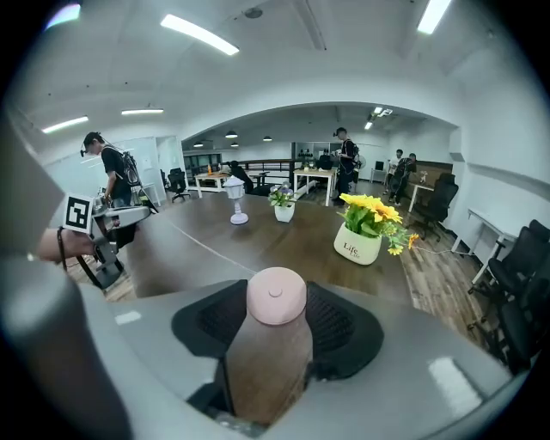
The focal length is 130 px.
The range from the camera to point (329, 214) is 59.5cm.
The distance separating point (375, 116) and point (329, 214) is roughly 479.2cm.
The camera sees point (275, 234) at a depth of 45.3cm.
